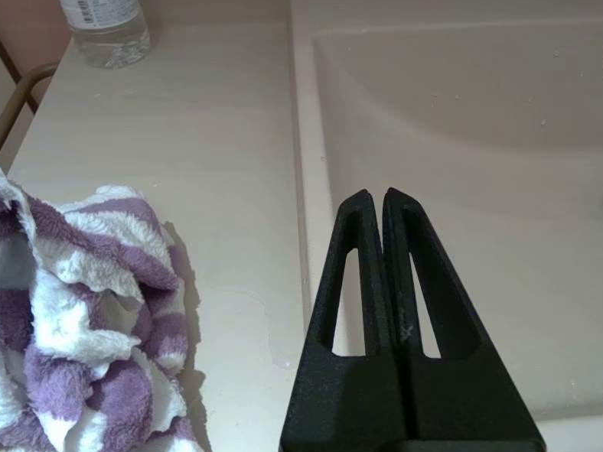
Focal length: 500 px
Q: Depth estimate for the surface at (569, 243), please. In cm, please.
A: Approx. 38.4 cm
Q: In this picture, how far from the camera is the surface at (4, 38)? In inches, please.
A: Approx. 22.4 in
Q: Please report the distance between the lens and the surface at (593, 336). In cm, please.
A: Approx. 32.9 cm
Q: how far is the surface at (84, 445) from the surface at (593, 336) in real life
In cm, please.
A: Approx. 31.7 cm
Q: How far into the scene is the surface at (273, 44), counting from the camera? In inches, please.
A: Approx. 20.8 in
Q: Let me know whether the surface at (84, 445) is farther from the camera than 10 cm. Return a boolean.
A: True
